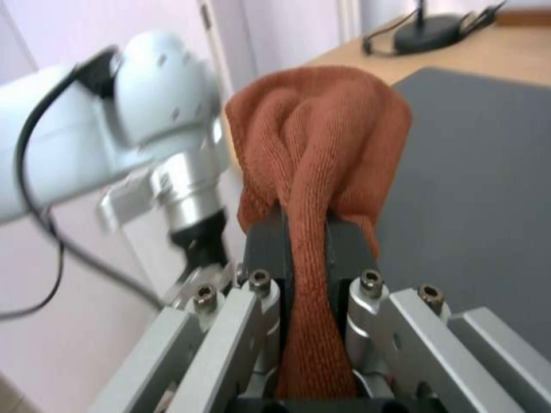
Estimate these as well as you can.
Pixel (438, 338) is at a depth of 6.6 cm.
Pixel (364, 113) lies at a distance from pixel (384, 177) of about 2.8 cm.
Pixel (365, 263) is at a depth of 9.9 cm.
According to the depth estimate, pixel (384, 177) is 15.2 cm from the camera.
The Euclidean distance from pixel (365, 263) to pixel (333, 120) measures 6.2 cm.
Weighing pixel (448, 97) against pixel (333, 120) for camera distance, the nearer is pixel (333, 120).
